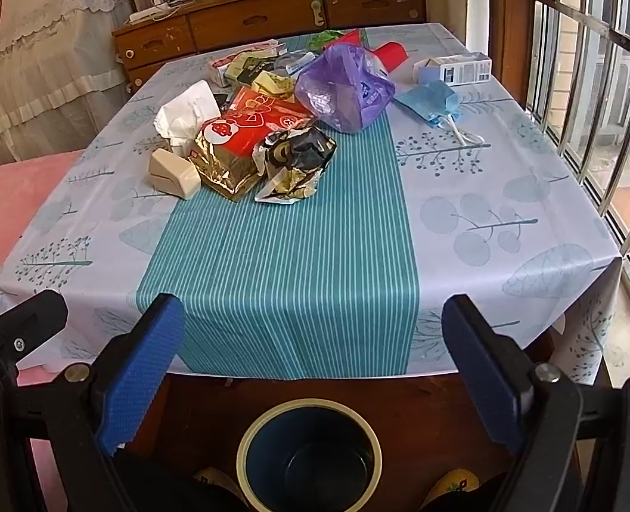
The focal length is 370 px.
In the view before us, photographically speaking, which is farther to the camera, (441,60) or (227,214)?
(441,60)

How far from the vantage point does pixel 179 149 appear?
417 mm

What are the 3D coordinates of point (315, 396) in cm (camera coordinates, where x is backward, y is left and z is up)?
(-87.1, -0.2, -35.3)

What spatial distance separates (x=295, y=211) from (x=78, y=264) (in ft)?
0.785

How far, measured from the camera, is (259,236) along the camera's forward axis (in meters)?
0.324

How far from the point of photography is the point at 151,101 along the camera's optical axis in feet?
1.963

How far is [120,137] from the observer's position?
1.693ft

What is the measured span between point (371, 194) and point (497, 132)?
0.182 meters

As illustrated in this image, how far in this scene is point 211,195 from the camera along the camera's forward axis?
375mm

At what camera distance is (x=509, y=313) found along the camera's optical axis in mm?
280

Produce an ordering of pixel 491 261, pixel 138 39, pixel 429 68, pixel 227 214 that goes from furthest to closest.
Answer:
pixel 138 39 → pixel 429 68 → pixel 227 214 → pixel 491 261

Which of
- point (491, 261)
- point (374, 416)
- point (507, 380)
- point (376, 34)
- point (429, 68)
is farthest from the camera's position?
point (374, 416)

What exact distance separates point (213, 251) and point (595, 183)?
0.838 metres

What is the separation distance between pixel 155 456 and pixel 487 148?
3.210 feet

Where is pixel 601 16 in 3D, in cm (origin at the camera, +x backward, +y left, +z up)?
(-46.9, -61.6, 46.4)

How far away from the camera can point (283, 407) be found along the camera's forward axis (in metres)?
0.646

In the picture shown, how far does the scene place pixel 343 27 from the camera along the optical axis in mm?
1076

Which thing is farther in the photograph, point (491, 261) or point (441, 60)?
point (441, 60)

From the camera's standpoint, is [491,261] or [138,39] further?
[138,39]

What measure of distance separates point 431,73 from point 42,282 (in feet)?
1.819

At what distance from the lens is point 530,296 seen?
26.6 cm

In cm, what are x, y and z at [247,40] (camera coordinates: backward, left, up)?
(-112.5, 24.5, 75.6)

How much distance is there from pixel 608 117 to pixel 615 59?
0.488ft
